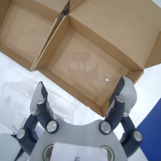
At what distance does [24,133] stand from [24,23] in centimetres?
43.3

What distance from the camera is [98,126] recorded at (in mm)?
61

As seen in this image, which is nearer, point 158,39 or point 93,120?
point 158,39

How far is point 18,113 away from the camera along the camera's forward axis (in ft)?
1.200

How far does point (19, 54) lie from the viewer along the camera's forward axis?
0.315 m

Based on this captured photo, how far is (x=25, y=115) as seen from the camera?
0.374 metres

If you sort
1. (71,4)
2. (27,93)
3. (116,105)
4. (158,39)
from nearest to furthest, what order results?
1. (116,105)
2. (71,4)
3. (158,39)
4. (27,93)

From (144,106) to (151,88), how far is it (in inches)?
3.40

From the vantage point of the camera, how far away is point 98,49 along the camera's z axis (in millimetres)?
292

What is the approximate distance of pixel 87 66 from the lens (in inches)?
12.03

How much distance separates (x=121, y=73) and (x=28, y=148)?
339mm

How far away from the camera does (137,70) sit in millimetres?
261

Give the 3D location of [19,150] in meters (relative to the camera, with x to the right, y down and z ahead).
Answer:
(-0.339, 0.397, 0.364)

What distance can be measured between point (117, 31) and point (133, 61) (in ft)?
0.359

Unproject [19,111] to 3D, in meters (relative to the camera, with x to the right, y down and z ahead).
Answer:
(-0.326, 0.168, 0.371)

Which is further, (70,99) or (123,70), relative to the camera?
(70,99)

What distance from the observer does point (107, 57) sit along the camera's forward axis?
0.969ft

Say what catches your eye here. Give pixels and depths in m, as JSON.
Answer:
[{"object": "small screw", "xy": [107, 79], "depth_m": 0.310}]
